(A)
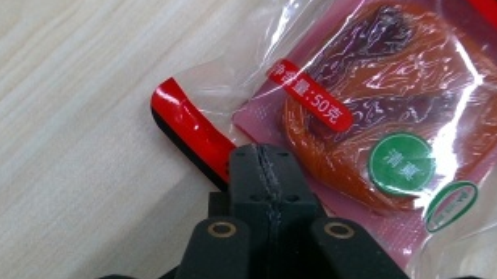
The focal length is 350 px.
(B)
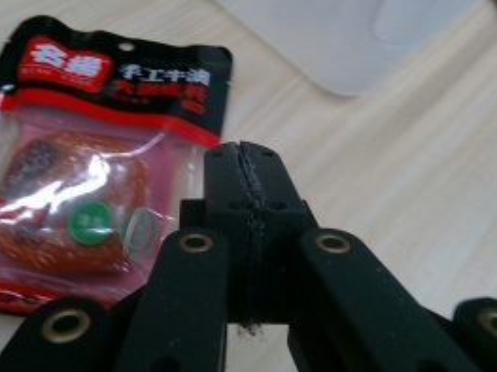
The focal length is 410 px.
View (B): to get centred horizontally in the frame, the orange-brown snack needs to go right.
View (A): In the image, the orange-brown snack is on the right.
